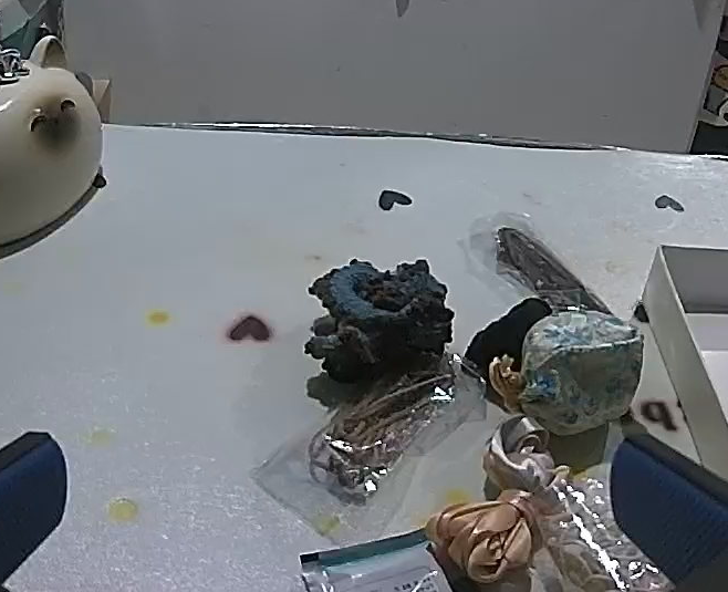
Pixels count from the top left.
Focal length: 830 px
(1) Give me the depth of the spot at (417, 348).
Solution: 0.50 m.
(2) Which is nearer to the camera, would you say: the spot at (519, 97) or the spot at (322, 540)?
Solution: The spot at (322, 540).
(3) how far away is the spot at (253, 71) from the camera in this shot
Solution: 1.36 m.
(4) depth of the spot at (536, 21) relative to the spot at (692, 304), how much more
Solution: 0.73 m.
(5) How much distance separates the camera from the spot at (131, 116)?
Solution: 1.39 m.
